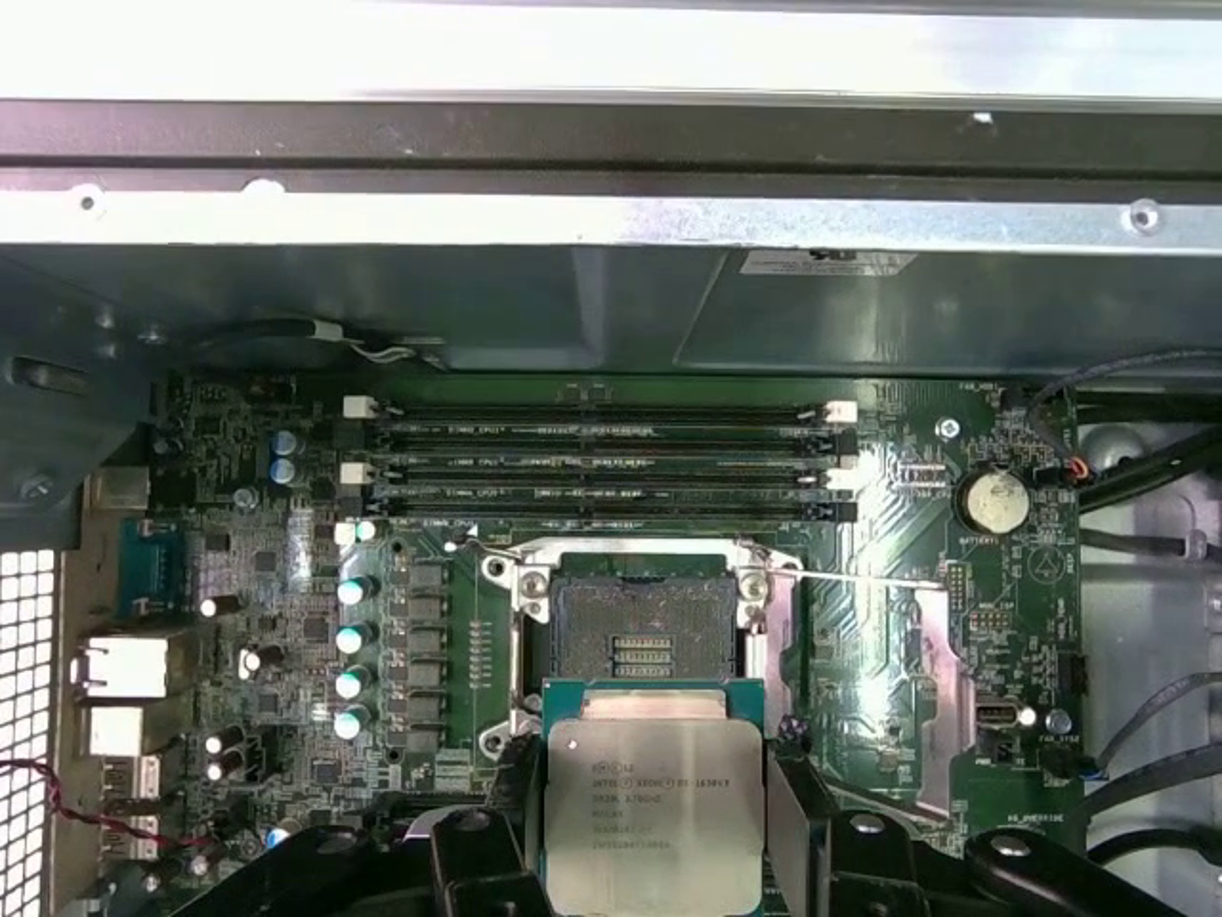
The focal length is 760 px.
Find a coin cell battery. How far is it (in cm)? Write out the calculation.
Position in the image: (995, 501)
Edge pixels: (957, 501), (1030, 501)
Apparent span = 1030 − 957 = 73 px
Actual span ≈ 2.3 cm
Depth = focal length × actual span / apparent span = 760 × 2.3 / 73 = 23.9 cm
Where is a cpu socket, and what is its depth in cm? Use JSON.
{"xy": [638, 619], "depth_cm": 24.1}
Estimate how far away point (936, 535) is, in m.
0.246
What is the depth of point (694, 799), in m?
0.148
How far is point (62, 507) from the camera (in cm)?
20.7
